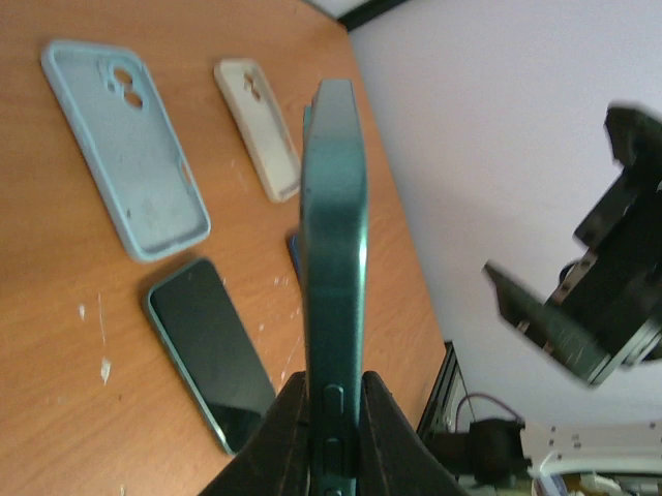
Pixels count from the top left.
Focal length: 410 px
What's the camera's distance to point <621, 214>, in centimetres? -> Around 24.3 centimetres.
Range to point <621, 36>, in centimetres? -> It's about 66.4 centimetres away.
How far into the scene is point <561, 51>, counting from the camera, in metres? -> Maybe 0.702 metres.
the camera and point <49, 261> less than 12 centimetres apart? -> no
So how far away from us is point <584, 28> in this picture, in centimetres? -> It's 68.1 centimetres away.
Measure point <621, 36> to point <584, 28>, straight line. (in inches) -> Around 2.2 inches.
